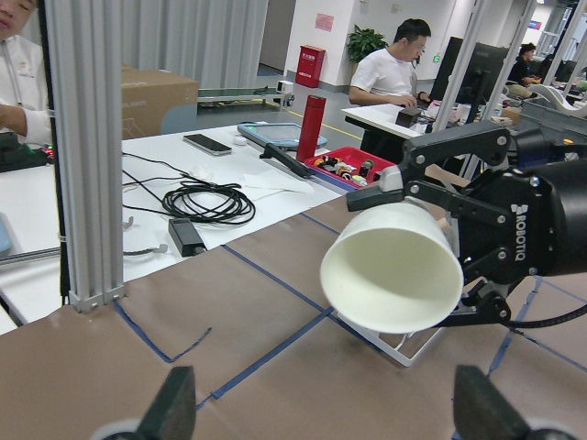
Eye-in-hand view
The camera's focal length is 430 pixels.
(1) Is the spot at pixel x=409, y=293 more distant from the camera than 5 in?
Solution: Yes.
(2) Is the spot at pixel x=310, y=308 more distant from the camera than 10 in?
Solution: Yes.
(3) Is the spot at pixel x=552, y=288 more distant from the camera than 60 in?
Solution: No.
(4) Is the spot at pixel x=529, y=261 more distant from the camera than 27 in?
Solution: No.
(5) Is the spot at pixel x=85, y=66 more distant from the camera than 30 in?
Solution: No.
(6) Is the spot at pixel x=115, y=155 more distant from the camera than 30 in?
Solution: No.
